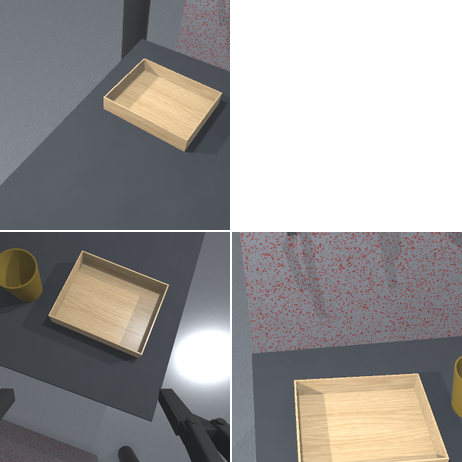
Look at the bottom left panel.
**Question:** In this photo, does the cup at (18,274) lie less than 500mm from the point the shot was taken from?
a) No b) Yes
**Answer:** b) Yes

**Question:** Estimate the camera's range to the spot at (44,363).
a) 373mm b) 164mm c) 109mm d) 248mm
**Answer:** a) 373mm

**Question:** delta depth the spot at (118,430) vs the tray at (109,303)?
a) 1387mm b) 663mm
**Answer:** b) 663mm

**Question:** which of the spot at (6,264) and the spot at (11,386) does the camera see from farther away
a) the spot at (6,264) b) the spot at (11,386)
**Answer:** b) the spot at (11,386)

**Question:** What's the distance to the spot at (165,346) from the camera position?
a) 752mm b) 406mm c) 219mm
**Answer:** b) 406mm

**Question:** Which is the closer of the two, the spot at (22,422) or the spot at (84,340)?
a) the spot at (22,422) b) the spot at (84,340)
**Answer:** b) the spot at (84,340)

